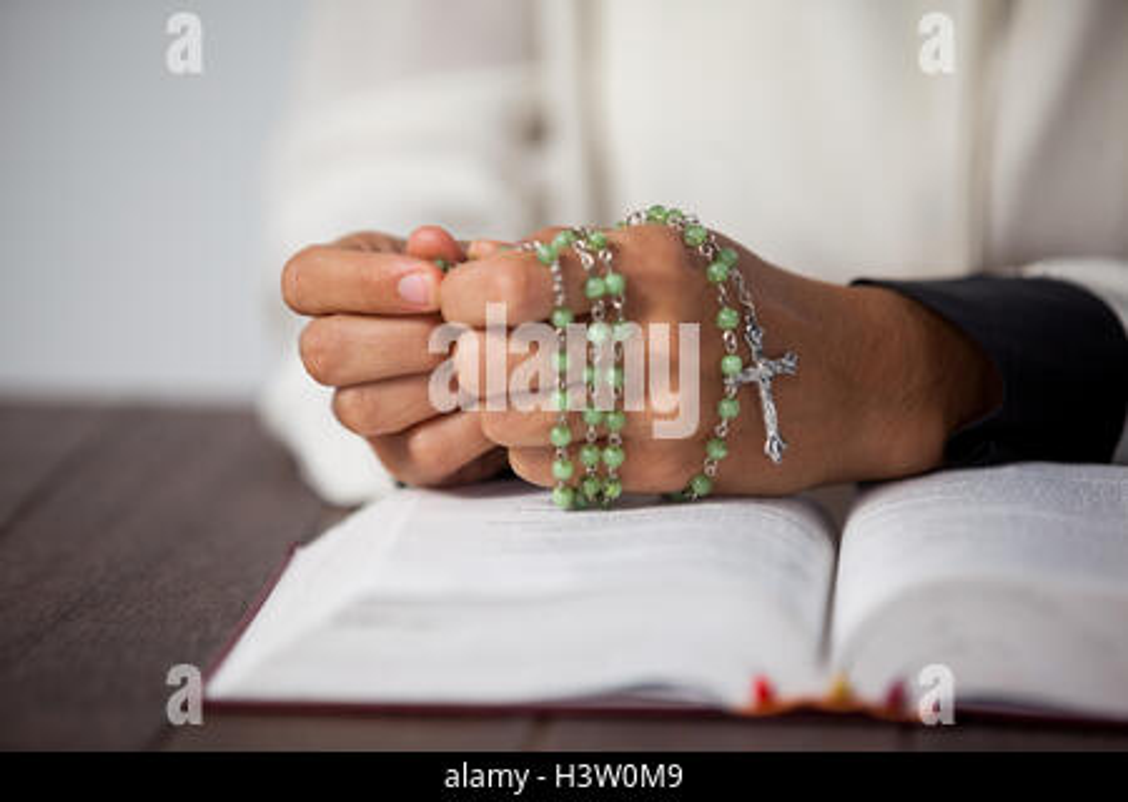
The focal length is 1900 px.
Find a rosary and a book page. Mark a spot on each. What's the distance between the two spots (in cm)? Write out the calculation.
Rosary: at (612, 357), depth ≈ 54.6 cm
Book page: at (545, 605), depth ≈ 49.8 cm
Offset across the image ≈ 6.9 cm
Depth offset = 54.6 - 49.8 = 4.8 cm
Total distance = sqrt(offset across the image^2 + depth offset^2) = sqrt(6.9^2 + 4.8^2) = 8.4 cm
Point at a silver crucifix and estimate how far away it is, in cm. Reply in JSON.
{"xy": [765, 384], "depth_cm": 56.1}
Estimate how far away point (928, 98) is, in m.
0.710
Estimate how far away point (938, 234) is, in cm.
71.3
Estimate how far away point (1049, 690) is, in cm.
47.5
